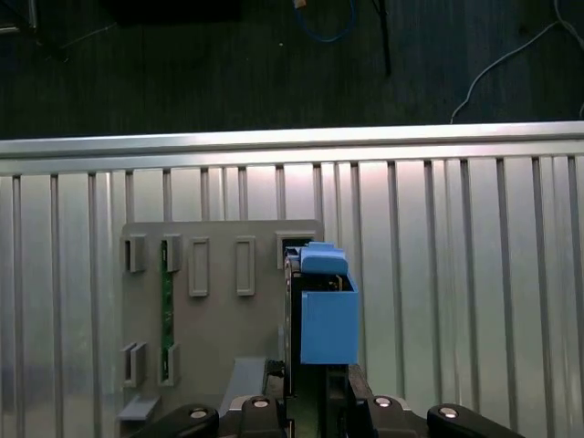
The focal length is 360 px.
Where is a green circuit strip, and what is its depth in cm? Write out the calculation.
Position in the image: (167, 328)
Edges: (167, 244), (167, 378)
Apparent size = 378 − 244 = 134 px
True size ≈ 13.1 cm
Distance = focal length × true size / apparent size = 360 × 13.1 / 134 = 35.2 cm
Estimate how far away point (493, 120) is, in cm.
125.8
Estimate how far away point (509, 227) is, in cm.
38.7
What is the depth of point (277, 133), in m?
0.38
